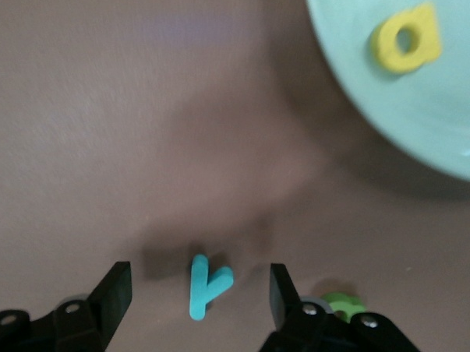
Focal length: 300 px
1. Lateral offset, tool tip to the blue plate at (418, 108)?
right: 10 centimetres
